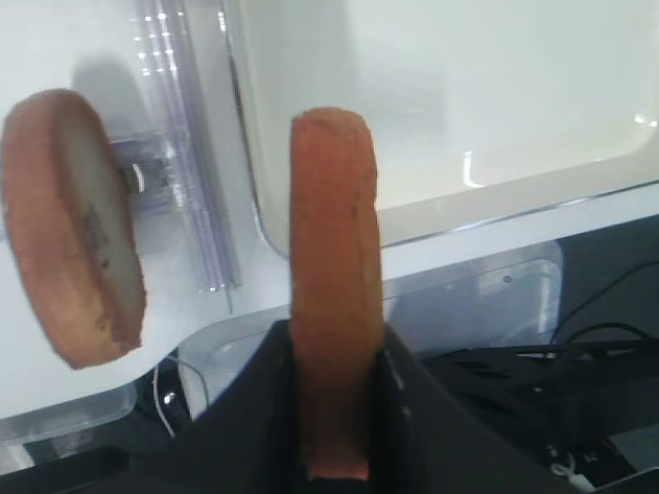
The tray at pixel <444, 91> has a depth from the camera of 25.4cm.
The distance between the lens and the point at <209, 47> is 21.8cm.
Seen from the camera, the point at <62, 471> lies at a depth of 29.1cm.
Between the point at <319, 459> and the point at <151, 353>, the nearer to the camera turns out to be the point at <319, 459>.
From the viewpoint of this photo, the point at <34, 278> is 14.1cm away.
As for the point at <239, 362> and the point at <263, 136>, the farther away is the point at <239, 362>.
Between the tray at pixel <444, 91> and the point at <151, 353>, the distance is 20.4cm.
